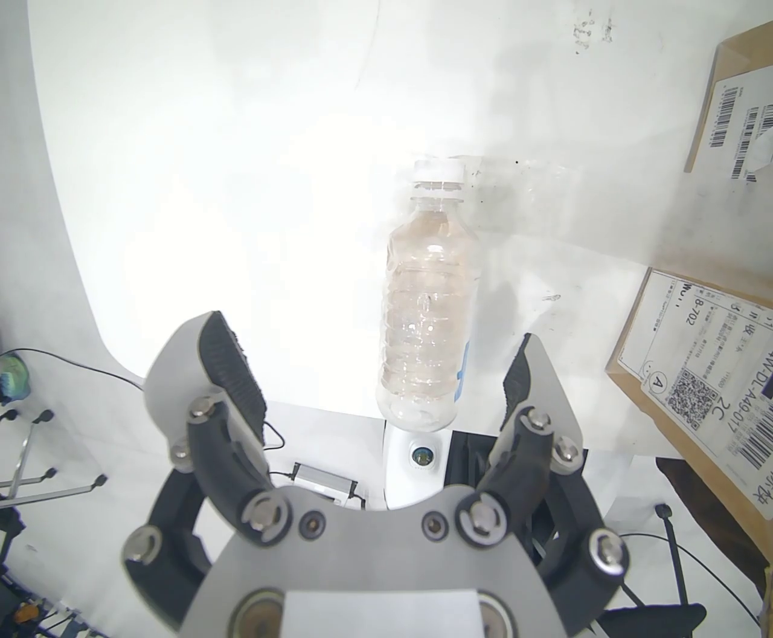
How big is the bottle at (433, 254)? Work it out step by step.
Actual span ≈ 17.7 cm
Edge pixels: (418, 431), (442, 159)
Span in pixels = √((442 - 418)² + (431 - 159)²) = 273 px
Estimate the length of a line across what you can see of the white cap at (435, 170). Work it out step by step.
Actual span ≈ 2.8 cm
Edge pixels: (414, 169), (464, 172)
Span in pixels = √((464 - 414)² + (172 - 169)²) = 50 px
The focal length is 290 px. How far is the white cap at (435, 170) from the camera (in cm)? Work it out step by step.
Depth = focal length × actual span / span in pixels = 290 × 2.8 / 50 = 16.2 cm
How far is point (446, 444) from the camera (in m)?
0.648
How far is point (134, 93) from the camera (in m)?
0.192
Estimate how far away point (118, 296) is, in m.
0.271
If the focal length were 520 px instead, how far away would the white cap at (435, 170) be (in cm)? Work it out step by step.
Depth = focal length × actual span / span in pixels = 520 × 2.8 / 50 = 29.1 cm
